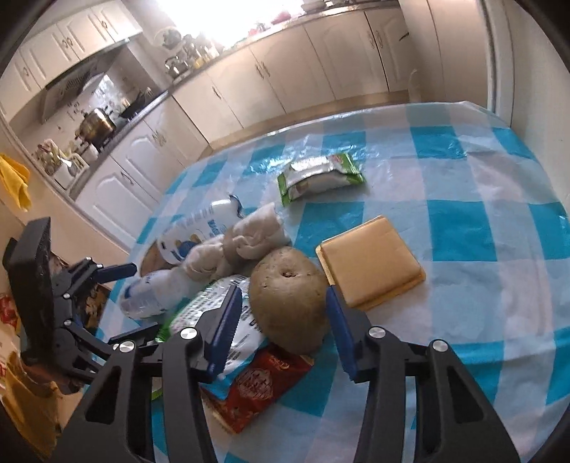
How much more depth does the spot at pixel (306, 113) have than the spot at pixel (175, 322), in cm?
138.8 cm
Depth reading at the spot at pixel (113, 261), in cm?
88.1 cm
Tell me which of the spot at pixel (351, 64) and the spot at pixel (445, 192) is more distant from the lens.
the spot at pixel (351, 64)
